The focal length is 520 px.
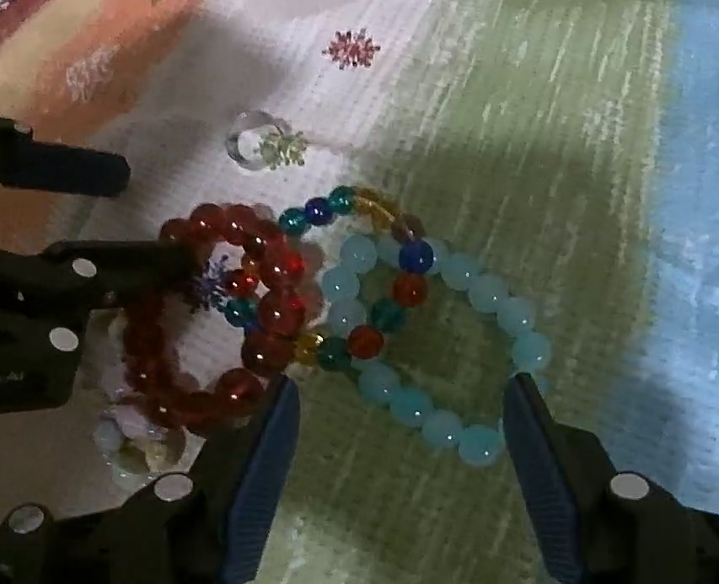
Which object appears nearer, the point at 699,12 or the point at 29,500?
the point at 29,500

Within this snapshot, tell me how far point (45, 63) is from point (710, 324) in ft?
1.136

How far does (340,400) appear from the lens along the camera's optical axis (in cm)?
14.6

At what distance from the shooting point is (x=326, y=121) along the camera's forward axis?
0.620 ft

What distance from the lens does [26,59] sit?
25.2cm

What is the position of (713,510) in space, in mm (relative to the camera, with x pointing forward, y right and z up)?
(112, 98, -64)

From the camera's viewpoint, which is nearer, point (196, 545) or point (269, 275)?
point (196, 545)

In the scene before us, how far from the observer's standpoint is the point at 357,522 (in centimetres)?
13.2

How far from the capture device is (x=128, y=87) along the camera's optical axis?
216 mm

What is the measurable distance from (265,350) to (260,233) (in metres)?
0.042

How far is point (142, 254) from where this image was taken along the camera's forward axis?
145 mm

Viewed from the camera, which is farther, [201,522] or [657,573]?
[201,522]

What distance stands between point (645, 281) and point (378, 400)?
0.298 ft

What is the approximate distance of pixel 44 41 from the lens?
256 mm

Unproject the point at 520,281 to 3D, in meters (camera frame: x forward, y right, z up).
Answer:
(0.153, 0.049, 0.003)

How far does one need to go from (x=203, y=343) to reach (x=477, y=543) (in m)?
0.101

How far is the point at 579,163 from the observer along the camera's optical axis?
0.547ft

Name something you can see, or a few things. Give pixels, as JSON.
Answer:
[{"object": "silver ring", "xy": [254, 138]}, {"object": "red bracelet", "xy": [219, 308]}, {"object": "multicoloured bracelet", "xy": [354, 282]}, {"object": "pale turquoise bracelet", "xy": [448, 341]}]
